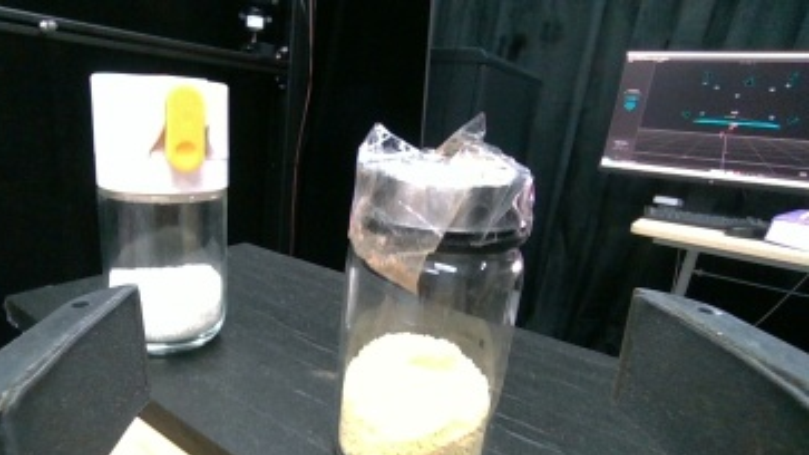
Input: If arms enter from the left and right edges of the photo and the nearer arm always does the grasp, should the left arm take the monitor?
Output: No
Input: Would choosing the monitor be an error if the request was for whichever of the monitor and the jar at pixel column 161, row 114 is further left in the image?
Output: Yes
Input: If the goal is to get the jar farther from the photo's vertical midline, should I tap its left or right side?
Output: Right
Input: Suppose a leash fixed at the camera lets a toy go as far as the monitor at most. Could the toy get to the jar?
Output: Yes
